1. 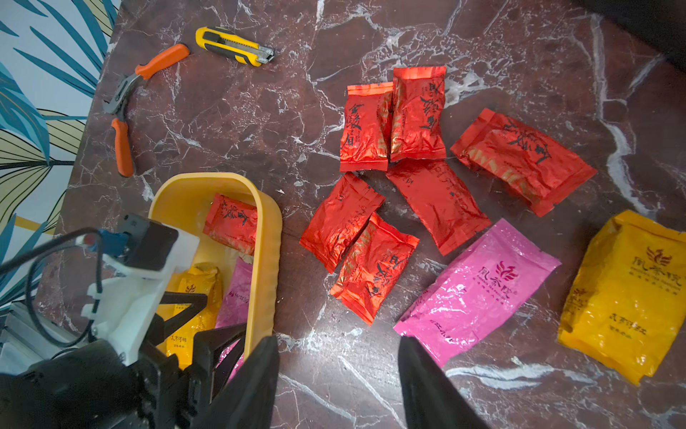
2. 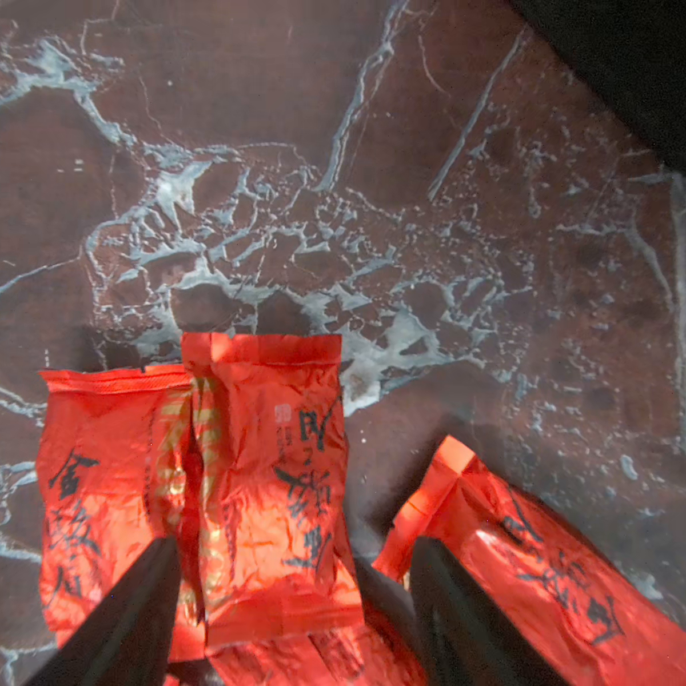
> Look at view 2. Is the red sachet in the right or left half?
right
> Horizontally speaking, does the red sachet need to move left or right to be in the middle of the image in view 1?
left
